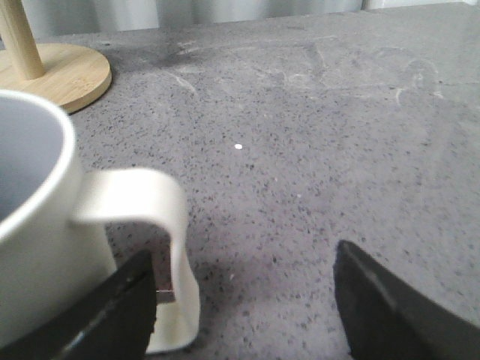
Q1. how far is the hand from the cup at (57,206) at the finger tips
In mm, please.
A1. 59 mm

